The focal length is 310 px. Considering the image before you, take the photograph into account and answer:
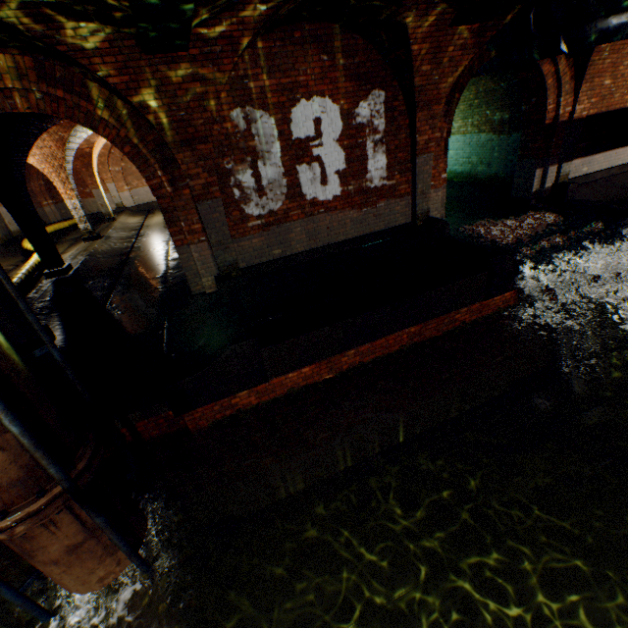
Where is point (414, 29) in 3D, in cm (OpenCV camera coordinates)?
(170, -480, 530)

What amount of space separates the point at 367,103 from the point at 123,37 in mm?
4482

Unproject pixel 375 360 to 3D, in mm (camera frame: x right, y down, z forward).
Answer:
(1285, 976, 6578)

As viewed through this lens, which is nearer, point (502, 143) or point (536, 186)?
point (536, 186)

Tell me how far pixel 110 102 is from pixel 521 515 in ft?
37.6

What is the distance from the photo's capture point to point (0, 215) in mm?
16578

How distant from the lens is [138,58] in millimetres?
4238

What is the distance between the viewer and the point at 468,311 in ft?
23.3

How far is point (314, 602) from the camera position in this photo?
20.8ft

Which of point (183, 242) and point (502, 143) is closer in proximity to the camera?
point (183, 242)

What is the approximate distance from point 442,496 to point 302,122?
898 cm

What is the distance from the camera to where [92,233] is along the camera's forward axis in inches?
562

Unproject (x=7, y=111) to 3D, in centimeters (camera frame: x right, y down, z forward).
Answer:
(-464, -307, 475)

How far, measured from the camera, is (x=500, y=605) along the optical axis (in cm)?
610

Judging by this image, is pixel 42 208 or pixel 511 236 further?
pixel 42 208

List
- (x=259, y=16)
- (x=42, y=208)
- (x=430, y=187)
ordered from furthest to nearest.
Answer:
(x=42, y=208)
(x=430, y=187)
(x=259, y=16)

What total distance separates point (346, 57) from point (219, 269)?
485 centimetres

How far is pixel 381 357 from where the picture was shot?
663cm

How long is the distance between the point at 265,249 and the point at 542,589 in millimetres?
8946

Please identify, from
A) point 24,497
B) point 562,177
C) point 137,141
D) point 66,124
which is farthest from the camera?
point 66,124

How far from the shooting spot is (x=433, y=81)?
638 cm

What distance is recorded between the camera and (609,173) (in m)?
10.1

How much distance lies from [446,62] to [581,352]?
929 cm
